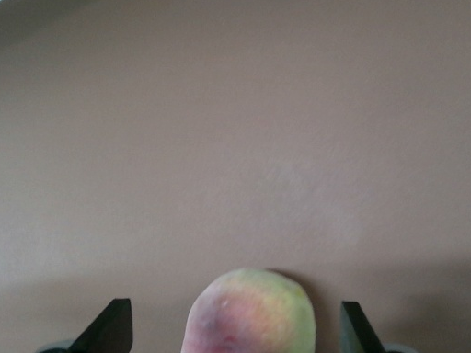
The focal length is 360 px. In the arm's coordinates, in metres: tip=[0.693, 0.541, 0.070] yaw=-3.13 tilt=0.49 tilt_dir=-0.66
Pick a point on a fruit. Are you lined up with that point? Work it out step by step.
Fruit: pixel (248, 344)
Where the gripper would land: (247, 306)
Error right in the image ≈ 0.003 m
Error up in the image ≈ -0.016 m
Image right, in the arm's axes = (cos(yaw), sin(yaw)) = (cos(-3.13), sin(-3.13)) = (-1.000, -0.012)
Image up, in the arm's axes = (-sin(yaw), cos(yaw)) = (0.012, -1.000)
Move = error right × image right + error up × image up = 0.003 × (-1.000, -0.012) + (-0.016) × (0.012, -1.000) = (-0.003, 0.016) m
Goal = tip + move = (0.693, 0.541) + (-0.003, 0.016) = (0.690, 0.557) m
Distance to move = √((-0.003)² + 0.016²) = 0.016 m
Lined up (within 0.02 m)? 0.016 < 0.02, so yes
